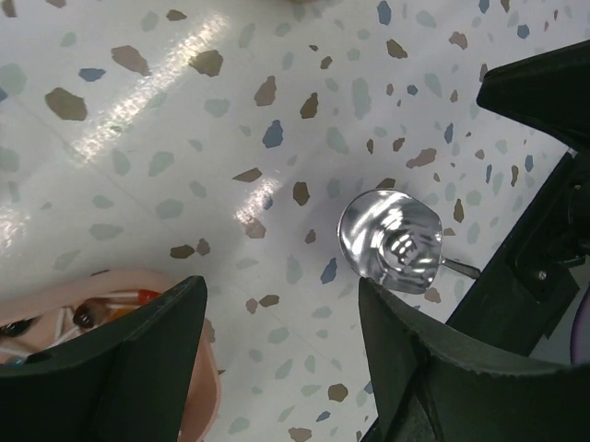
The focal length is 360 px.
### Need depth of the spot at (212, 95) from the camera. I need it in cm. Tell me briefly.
The range from the camera to the spot at (212, 95) is 21.1 cm.

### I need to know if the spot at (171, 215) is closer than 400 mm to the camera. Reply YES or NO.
YES.

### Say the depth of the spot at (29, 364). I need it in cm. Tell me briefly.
The spot at (29, 364) appears at a camera distance of 6.5 cm.

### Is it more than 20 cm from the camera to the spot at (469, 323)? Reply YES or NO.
YES.

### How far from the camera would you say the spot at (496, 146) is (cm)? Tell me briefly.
The depth of the spot at (496, 146) is 31.2 cm.

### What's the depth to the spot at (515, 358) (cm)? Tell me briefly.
The spot at (515, 358) appears at a camera distance of 6.8 cm.

